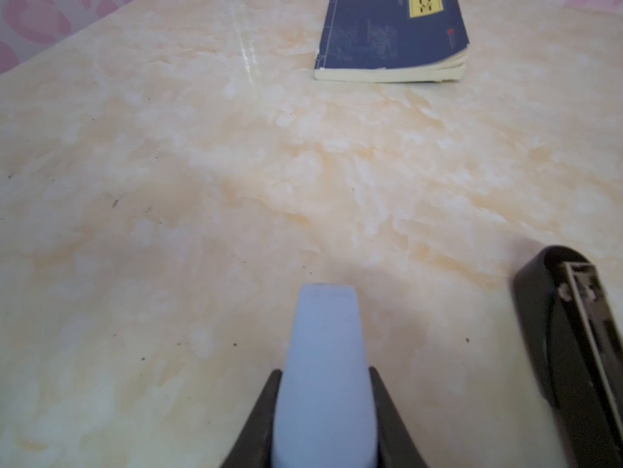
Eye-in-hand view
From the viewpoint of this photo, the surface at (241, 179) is 19.0 centimeters away.
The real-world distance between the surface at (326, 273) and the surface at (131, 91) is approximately 24.7 centimeters.
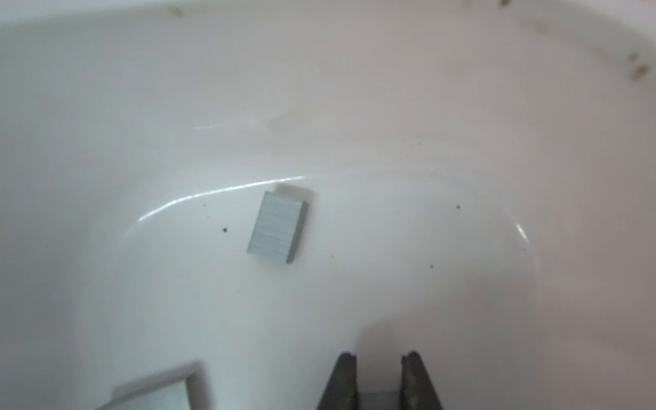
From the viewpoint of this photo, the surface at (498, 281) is 9.8 centimeters away.
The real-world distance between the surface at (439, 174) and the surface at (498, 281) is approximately 3.5 centimeters.
